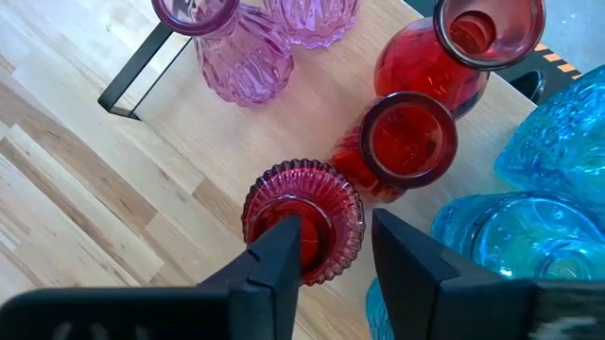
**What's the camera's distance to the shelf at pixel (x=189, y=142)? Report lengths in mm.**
237 millimetres

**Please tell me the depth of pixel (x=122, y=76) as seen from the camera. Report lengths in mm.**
206 millimetres

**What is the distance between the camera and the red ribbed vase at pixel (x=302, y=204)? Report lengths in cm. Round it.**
11 centimetres

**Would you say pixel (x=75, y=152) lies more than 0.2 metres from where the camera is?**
Yes

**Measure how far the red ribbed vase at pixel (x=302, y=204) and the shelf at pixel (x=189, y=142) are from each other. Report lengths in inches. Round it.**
6 inches

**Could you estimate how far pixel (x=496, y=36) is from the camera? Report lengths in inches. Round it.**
5 inches

